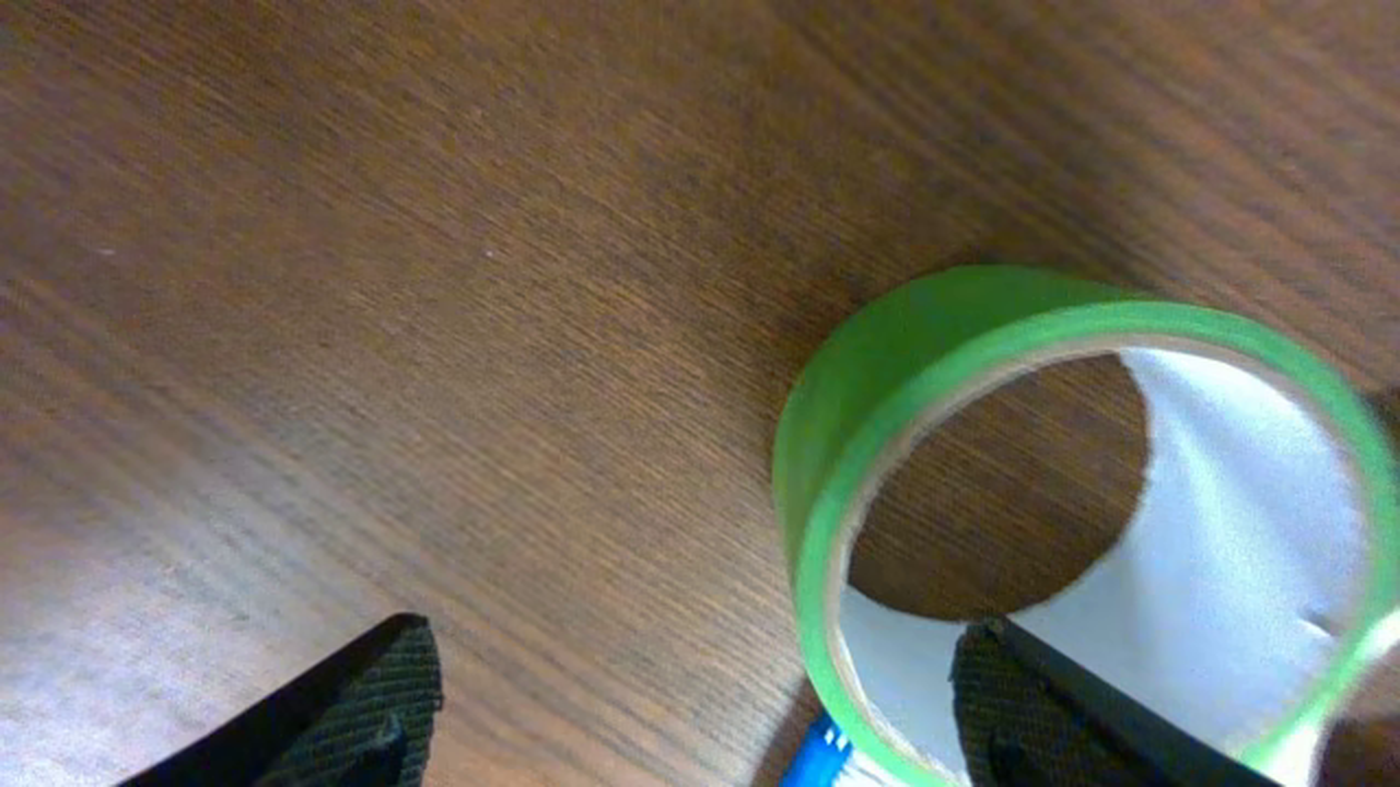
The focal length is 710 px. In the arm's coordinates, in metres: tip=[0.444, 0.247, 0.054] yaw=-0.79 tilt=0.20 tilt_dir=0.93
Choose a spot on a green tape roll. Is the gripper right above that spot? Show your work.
Green tape roll: pixel (1272, 462)
Going straight down, the gripper lands at: (707, 471)
Error right in the image ~ 0.092 m
Error up in the image ~ 0.019 m
Image right, in the arm's axes = (cos(yaw), sin(yaw)) = (cos(-0.79), sin(-0.79)) = (0.704, -0.710)
Image up, in the arm's axes = (-sin(yaw), cos(yaw)) = (0.710, 0.704)
Move = error right * image right + error up * image up = 0.092 * (0.704, -0.710) + 0.019 * (0.710, 0.704) = (0.078, -0.052) m
Target = tip + move = (0.444, 0.247) + (0.078, -0.052) = (0.522, 0.195) m
Length of the move = sqrt(0.078**2 + (-0.052)**2) = 0.094 m
Lined up (within 0.02 m)? 0.094 >= 0.02, so no
